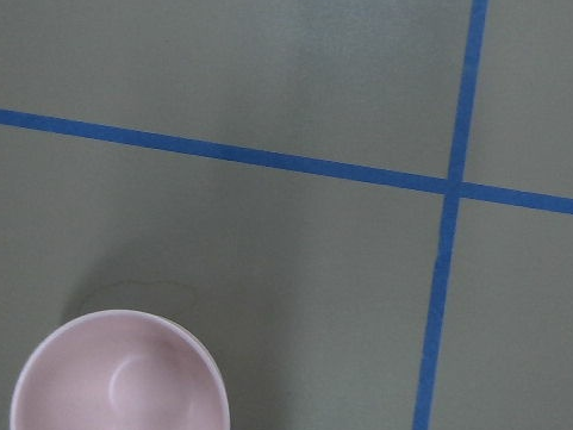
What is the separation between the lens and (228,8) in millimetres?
363

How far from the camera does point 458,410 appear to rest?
0.354 meters

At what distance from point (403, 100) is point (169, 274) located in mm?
191

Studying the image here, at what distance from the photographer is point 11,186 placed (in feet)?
1.207

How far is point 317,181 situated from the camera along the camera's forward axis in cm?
36.0

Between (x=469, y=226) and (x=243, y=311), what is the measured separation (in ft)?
0.515

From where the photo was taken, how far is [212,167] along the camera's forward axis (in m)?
0.363

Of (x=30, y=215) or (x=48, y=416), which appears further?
(x=30, y=215)

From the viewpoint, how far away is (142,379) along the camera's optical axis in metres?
0.354

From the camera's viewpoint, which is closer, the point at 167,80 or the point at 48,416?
the point at 48,416

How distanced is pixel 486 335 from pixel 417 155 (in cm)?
12.4

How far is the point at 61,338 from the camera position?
1.032ft

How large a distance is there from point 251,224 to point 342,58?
125 millimetres

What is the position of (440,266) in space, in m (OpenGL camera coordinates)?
(0.100, -0.033, -0.356)

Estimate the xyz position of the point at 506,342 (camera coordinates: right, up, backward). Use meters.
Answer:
(0.141, -0.082, -0.353)

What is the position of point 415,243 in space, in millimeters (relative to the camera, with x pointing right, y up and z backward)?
(84, -19, -357)

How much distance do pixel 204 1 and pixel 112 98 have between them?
0.089m

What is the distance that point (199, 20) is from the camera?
1.193ft

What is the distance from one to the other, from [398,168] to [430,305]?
91mm

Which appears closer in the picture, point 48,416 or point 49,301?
point 48,416

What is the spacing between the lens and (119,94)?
0.366 m
